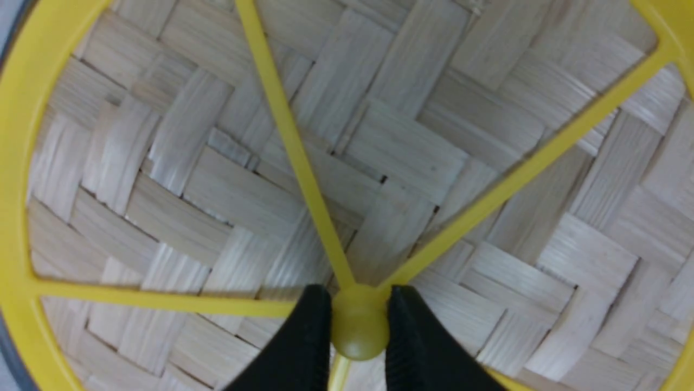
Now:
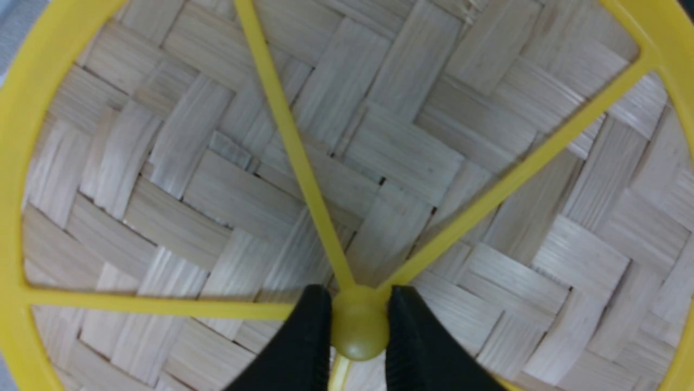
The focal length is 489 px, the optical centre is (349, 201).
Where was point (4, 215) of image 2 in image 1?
out of view
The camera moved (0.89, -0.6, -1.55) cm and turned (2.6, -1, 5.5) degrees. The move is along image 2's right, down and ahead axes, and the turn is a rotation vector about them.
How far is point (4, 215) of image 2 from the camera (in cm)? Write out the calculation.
Match in image 1: out of view, so can't triangulate
Depth ~ 13.4 cm
